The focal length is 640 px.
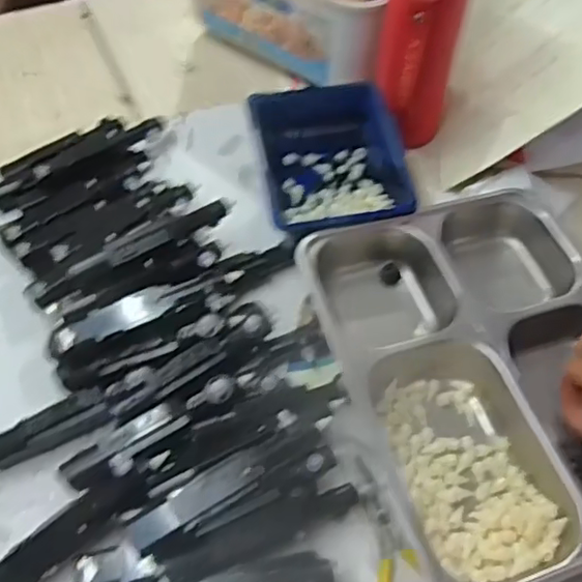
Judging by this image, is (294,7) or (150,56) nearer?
(294,7)

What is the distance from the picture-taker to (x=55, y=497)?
1.425 feet

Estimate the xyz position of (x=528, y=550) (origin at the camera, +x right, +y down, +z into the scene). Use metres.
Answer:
(0.143, 0.155, 0.381)

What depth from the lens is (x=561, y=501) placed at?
390 millimetres

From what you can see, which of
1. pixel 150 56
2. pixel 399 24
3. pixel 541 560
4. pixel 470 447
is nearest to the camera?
pixel 541 560

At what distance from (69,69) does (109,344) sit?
0.39 meters

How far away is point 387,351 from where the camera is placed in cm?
43.9

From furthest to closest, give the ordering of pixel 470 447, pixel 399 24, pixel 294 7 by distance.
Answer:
1. pixel 294 7
2. pixel 399 24
3. pixel 470 447

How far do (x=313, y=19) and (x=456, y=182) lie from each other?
0.20 metres

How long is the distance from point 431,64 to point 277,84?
187 mm

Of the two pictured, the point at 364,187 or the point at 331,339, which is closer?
the point at 331,339

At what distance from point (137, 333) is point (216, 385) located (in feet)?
0.23

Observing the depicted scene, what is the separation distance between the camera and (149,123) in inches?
22.93

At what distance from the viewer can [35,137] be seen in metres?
0.63

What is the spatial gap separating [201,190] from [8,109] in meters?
0.23

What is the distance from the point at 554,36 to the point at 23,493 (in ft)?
1.82

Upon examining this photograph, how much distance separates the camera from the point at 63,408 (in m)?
0.44

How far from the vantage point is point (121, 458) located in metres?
0.41

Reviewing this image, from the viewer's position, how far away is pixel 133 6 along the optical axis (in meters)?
0.71

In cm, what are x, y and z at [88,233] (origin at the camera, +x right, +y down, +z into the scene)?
(-15.8, -4.6, 50.8)

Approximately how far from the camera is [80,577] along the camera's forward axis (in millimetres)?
387

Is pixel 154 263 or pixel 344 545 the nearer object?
pixel 344 545

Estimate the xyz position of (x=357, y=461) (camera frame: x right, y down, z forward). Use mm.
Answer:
(45, 113, 428)
